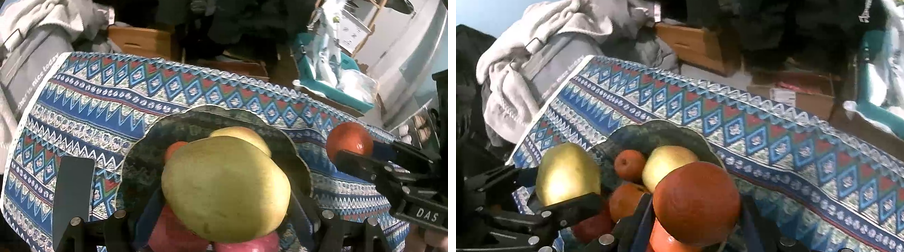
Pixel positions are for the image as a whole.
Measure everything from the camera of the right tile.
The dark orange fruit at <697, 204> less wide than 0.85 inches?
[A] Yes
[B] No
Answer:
B
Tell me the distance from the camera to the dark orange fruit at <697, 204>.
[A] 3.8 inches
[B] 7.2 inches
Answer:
A
